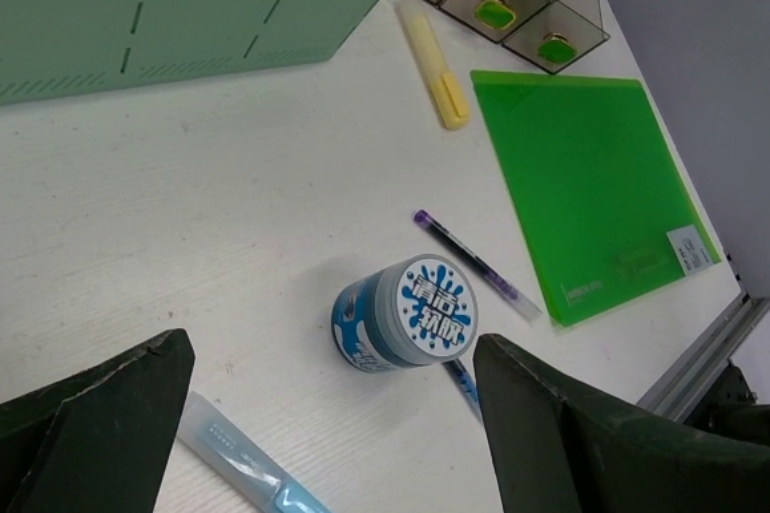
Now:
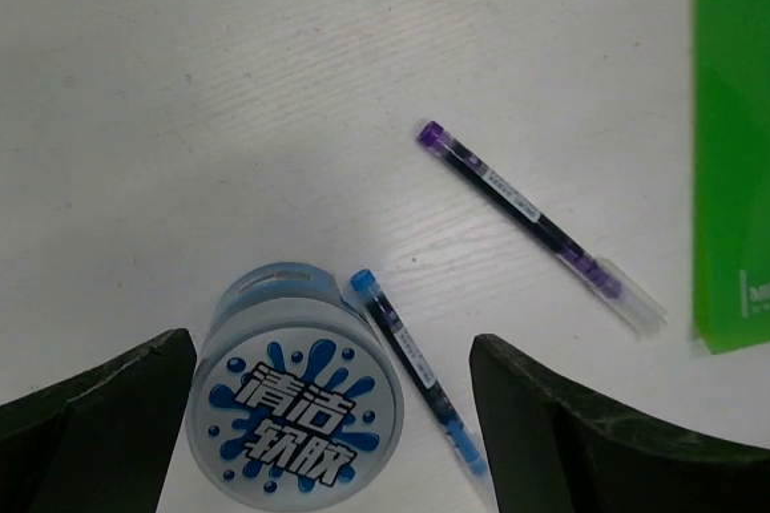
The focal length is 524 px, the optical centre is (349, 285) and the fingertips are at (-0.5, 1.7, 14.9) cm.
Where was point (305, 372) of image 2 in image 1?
[436, 281]
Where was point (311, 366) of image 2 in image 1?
[438, 278]
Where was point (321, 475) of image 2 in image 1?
[451, 338]
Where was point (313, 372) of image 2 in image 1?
[439, 281]
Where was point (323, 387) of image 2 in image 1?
[444, 289]
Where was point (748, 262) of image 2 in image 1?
[561, 279]
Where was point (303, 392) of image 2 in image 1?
[437, 292]
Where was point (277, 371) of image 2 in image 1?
[426, 279]
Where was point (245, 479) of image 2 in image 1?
[421, 339]
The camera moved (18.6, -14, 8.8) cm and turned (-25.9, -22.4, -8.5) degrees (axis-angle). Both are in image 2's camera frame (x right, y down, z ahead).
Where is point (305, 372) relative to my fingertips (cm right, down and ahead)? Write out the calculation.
Same point in image 1: (436, 281)
Lens distortion: small
Without the rotation = (436, 281) rotated by (25.9, 22.4, 8.5) degrees = (725, 36)
Parallax in x = 725 − 305 = 420 px
Pixels from centre = 725 − 349 = 376 px
Depth = (focal length × move right − pixels from centre × move ahead) / parallax = (524 × 18.6 − 376 × 8.8) / 420 = (9746.4 − 3308.8) / 420 = 6437.6 / 420 = 15.3 cm
Right of the camera = (x − centre x) × depth / focal length = (305 − 349) × 15.3 / 524 = -1.3 cm
Down from the camera = (y − centre y) × depth / focal length = (372 − 285) × 15.3 / 524 = 2.5 cm
From the fingertips = (right, down, depth) − fingertips = (-1.3, 2.5, 15.3) − (-0.5, 1.7, 14.9) = (-0.8, 0.8, 0.4) cm
Would closing now pinch that exact spot? yes
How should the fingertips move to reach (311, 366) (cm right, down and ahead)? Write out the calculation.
Same point in image 1: (438, 278)
Lens distortion: small
Without the rotation = (438, 278) rotated by (25.9, 22.4, 8.5) degrees = (730, 32)
Parallax in x = 730 − 311 = 419 px
Pixels from centre = 730 − 349 = 381 px
Depth = (focal length × move right − pixels from centre × move ahead) / parallax = (524 × 18.6 − 381 × 8.8) / 419 = (9746.4 − 3352.8) / 419 = 6393.6 / 419 = 15.3 cm
Right of the camera = (x − centre x) × depth / focal length = (311 − 349) × 15.3 / 524 = -1.1 cm
Down from the camera = (y − centre y) × depth / focal length = (366 − 285) × 15.3 / 524 = 2.4 cm
From the fingertips = (right, down, depth) − fingertips = (-1.1, 2.4, 15.3) − (-0.5, 1.7, 14.9) = (-0.6, 0.7, 0.4) cm
Would closing now pinch that exact spot? yes
